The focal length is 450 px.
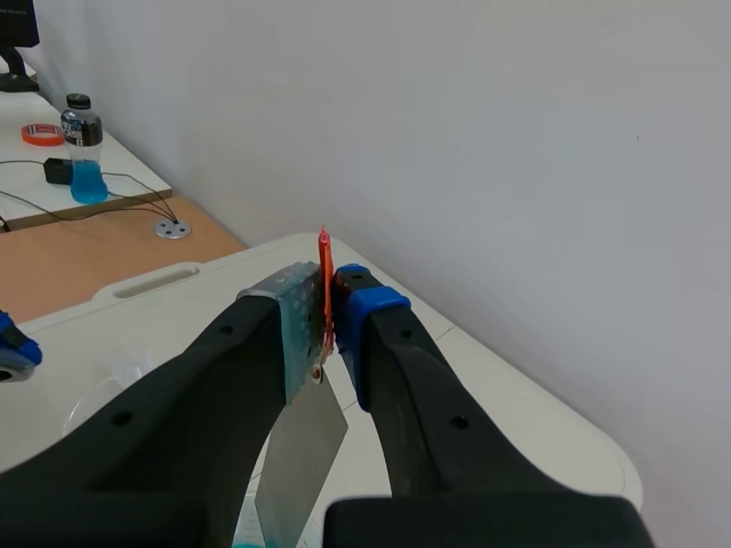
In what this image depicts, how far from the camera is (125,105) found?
44.52 inches

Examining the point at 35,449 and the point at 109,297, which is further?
the point at 109,297

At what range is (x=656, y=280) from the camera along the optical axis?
0.512m

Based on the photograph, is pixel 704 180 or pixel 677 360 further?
pixel 677 360

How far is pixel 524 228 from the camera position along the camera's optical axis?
59.2 cm

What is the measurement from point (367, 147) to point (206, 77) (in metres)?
0.421

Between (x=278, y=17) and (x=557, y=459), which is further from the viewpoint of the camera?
(x=278, y=17)

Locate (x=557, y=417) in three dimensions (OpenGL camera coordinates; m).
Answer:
(0.225, -0.176, -0.538)

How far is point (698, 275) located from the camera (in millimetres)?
485

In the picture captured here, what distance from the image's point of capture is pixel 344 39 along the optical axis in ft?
2.171

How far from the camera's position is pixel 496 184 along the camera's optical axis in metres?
0.596

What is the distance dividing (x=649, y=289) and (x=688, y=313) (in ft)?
0.153

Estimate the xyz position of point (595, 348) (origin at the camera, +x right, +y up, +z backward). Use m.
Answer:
(0.294, -0.102, -0.585)

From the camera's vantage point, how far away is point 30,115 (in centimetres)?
119.0

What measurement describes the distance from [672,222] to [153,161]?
112.6cm

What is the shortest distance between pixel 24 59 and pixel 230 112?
1046 millimetres

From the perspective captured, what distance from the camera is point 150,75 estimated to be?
1.014 meters
